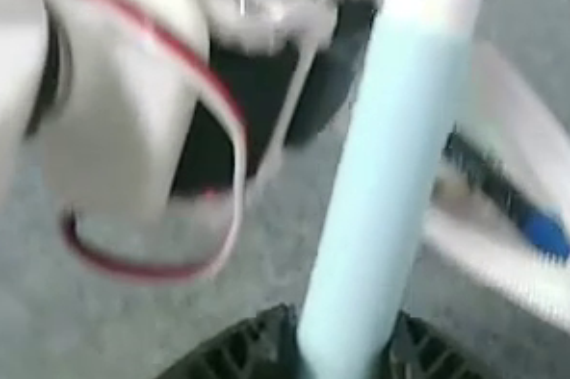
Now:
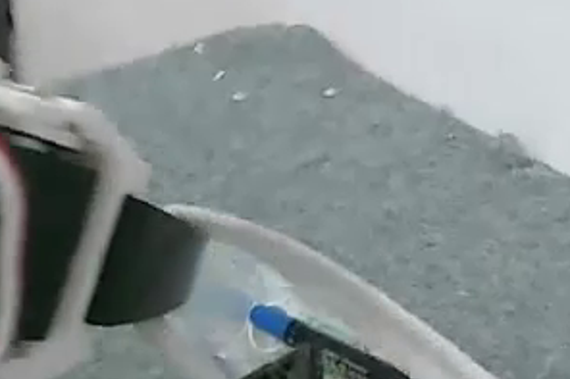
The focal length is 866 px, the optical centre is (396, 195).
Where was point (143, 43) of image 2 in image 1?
out of view
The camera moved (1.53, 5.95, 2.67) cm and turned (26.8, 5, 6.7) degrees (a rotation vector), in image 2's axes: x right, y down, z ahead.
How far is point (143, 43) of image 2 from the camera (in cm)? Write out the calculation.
Match in image 1: out of view, so can't triangulate
Depth ≈ 96.6 cm
